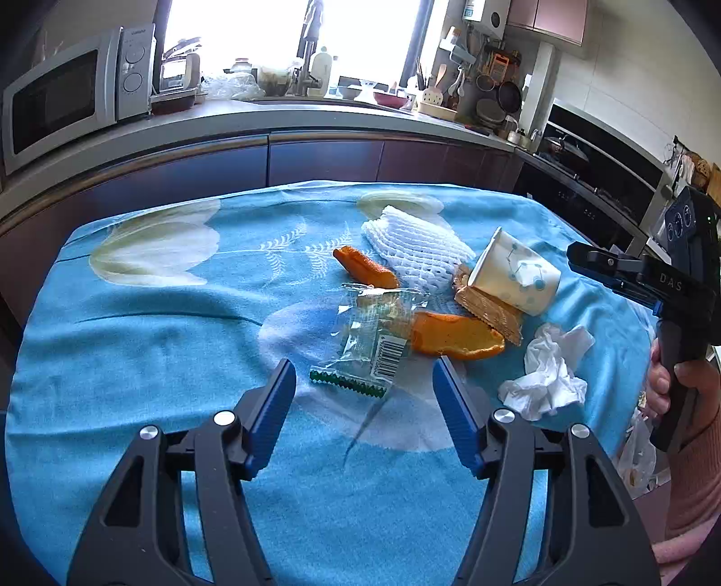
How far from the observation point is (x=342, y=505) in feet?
0.352

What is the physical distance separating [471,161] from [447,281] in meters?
1.061

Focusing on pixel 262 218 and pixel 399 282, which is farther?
pixel 262 218

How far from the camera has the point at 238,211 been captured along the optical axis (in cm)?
27.1

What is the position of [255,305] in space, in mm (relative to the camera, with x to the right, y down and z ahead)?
(-77, 10, 189)

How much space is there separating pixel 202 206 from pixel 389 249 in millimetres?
212

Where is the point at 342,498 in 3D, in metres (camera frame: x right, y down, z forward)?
(-0.011, 0.103, 0.110)

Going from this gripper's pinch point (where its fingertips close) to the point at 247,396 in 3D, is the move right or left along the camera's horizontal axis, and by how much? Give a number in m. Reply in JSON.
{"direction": "left", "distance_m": 0.042}

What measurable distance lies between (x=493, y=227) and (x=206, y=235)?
1.277ft

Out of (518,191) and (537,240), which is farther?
(518,191)

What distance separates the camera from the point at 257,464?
0.219 feet

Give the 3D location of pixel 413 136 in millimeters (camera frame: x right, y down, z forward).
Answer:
(155, -476, 751)

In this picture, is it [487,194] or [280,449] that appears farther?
[487,194]

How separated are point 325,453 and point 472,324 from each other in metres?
0.128

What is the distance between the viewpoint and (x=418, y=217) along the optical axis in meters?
0.347

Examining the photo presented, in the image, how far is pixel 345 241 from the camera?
0.277m

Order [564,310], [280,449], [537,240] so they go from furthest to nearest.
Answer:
[537,240]
[564,310]
[280,449]

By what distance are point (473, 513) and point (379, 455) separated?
6.7 cm

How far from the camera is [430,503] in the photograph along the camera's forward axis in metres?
0.113

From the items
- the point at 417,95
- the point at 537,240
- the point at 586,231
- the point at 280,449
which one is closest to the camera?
the point at 280,449

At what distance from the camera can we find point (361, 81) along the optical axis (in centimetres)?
108.0

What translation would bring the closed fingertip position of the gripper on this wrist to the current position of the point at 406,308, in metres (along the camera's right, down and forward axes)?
(0.027, -0.025, 0.043)

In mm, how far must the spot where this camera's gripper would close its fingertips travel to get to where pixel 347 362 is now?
29

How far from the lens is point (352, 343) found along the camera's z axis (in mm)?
160

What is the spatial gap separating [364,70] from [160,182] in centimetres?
128.3

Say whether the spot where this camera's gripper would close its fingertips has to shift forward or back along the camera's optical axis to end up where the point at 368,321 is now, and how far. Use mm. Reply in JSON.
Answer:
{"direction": "forward", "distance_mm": 35}

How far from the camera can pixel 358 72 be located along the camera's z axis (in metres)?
1.119
